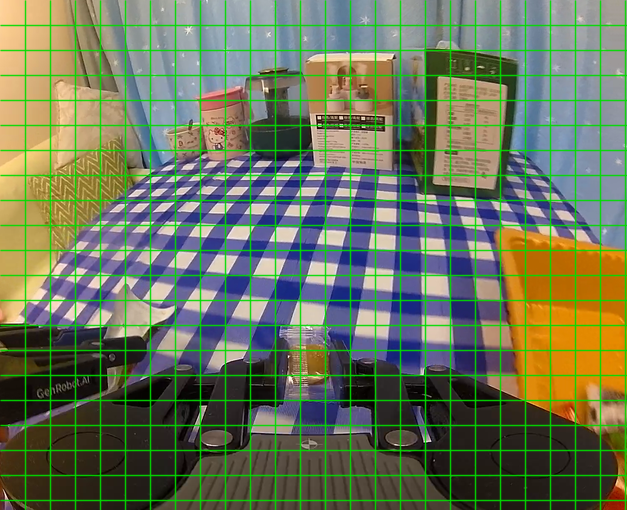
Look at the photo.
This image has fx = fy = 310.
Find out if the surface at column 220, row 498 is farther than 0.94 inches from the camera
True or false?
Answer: True.
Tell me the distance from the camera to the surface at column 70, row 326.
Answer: 10.8 inches.
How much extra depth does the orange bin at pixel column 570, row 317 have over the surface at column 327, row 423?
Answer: 1.3 inches.
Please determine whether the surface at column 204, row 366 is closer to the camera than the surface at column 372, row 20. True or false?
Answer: True.
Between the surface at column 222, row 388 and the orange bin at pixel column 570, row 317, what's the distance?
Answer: 12.4 inches.
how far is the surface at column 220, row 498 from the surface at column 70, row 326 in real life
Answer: 14.0 inches.
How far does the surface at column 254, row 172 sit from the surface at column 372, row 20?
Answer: 19.6 inches.
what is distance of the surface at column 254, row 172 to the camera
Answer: 20.7 inches.
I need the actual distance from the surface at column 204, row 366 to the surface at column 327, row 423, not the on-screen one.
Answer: 4.3 inches.
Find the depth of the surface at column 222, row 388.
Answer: 2.9 inches.
